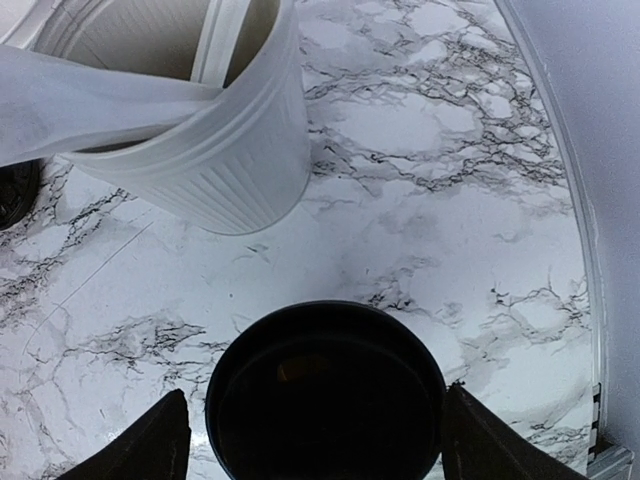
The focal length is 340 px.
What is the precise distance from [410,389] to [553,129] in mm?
263

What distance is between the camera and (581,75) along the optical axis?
0.721ft

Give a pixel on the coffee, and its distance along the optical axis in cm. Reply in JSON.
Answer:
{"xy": [200, 150], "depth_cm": 9.3}

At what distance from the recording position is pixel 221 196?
0.138 meters

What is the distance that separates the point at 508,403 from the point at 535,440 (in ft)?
0.164

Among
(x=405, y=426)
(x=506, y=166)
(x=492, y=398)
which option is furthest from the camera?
(x=506, y=166)

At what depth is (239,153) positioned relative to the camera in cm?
11.0

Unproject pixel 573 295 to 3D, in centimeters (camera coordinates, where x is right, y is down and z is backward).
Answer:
(20.7, 4.6, -21.6)

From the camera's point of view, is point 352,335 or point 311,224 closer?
point 352,335

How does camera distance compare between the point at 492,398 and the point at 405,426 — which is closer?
the point at 405,426

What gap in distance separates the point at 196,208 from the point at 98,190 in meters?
0.156

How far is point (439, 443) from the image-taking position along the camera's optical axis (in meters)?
0.093

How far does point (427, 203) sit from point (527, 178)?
0.090 meters

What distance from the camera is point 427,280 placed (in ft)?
0.730

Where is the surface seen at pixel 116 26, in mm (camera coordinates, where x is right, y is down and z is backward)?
(-91, -99, -123)

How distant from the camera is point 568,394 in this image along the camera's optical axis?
0.205 m

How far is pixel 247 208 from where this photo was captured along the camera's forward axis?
0.171m

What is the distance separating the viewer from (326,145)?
237mm
